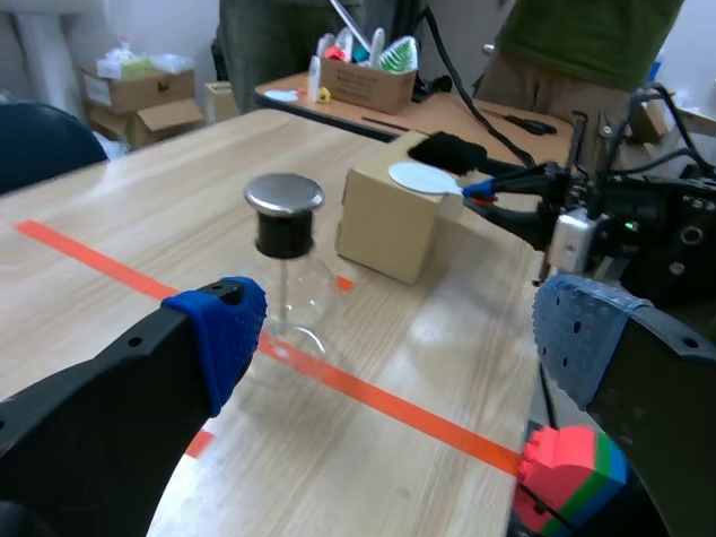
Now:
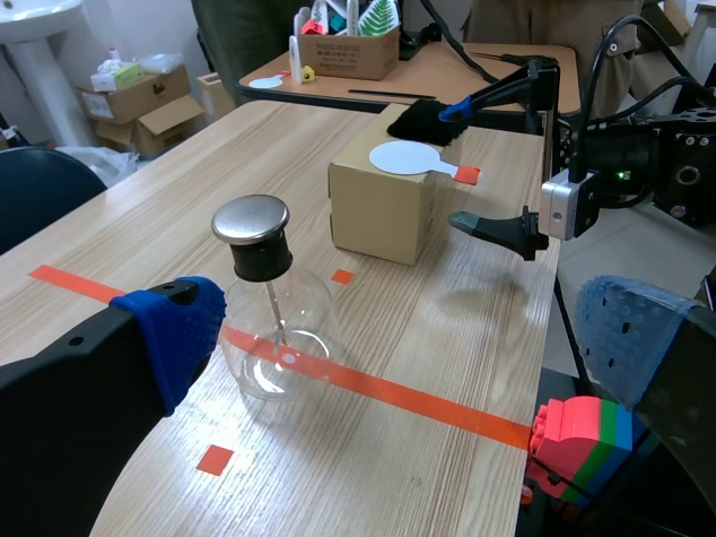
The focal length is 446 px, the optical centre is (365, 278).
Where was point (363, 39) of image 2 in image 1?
[382, 73]
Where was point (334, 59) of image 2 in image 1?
[351, 86]
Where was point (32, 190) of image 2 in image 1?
[31, 145]
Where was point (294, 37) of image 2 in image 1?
[316, 58]
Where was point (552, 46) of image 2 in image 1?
[552, 117]
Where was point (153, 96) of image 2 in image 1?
[156, 93]
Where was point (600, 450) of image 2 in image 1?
[593, 481]
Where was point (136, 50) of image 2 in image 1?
[147, 46]
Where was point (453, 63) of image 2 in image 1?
[460, 114]
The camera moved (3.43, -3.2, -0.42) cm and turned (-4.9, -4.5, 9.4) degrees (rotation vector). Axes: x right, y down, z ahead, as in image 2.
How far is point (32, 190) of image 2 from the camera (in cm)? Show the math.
In image 1: (31, 145)
Lens distortion: small
Corrected for the turn = (31, 145) rotated by (4.9, 4.5, -9.4) degrees = (56, 164)
Shift in y = 164 - 190 = -26 px
Pixels from centre = 164 - 278 = -114 px
Depth = (focal length * move down - pixels from centre * move ahead) / shift = (446 * (-3.2) - (-114) * (-0.42)) / (-26) = (-1427.2 - 47.88) / (-26) = -1475.08 / (-26) = 56.7 cm
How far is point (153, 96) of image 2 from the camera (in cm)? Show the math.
In image 1: (156, 93)
Lens distortion: small
Corrected for the turn = (156, 93) rotated by (4.9, 4.5, -9.4) degrees = (160, 89)
Shift in x = 160 - 153 = 7 px, too small to triangulate
Depth ~ 208.6 cm
